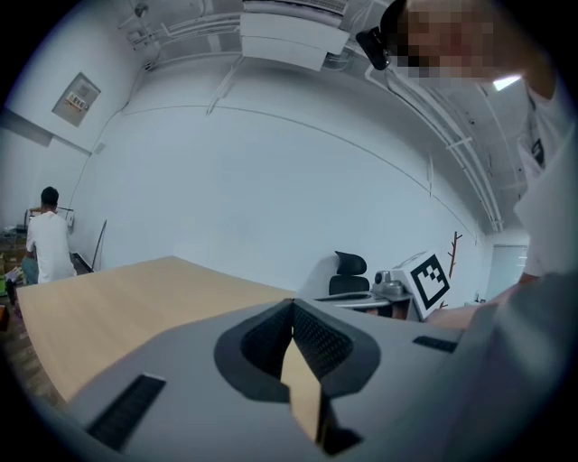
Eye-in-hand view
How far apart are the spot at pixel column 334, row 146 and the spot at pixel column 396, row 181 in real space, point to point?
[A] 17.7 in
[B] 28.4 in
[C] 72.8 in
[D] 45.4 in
[B] 28.4 in
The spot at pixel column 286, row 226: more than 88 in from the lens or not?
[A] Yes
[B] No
[B] No
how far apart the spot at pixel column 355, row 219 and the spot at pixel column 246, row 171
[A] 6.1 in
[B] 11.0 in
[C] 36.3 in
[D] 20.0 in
[C] 36.3 in
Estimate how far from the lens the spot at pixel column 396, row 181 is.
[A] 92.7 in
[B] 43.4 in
[B] 43.4 in
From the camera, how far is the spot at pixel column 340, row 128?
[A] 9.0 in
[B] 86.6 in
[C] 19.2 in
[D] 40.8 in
[D] 40.8 in
